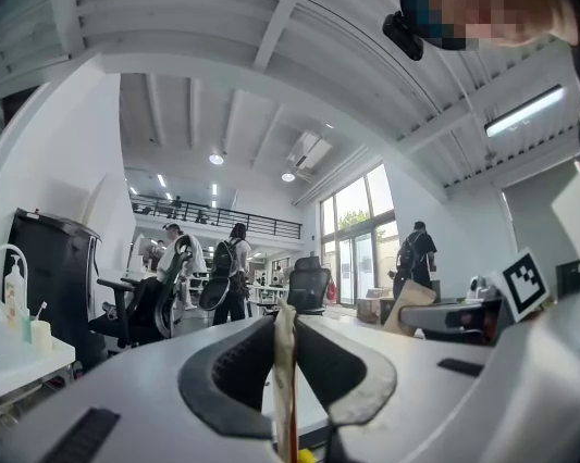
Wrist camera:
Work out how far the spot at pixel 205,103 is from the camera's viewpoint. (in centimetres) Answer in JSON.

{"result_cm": 411.6}

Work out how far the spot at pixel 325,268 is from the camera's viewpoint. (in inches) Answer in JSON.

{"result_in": 64.6}

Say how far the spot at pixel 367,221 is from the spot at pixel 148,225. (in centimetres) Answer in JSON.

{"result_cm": 729.1}

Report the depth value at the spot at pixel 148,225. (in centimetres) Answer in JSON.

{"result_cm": 464.3}

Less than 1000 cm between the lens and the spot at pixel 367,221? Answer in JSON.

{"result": true}

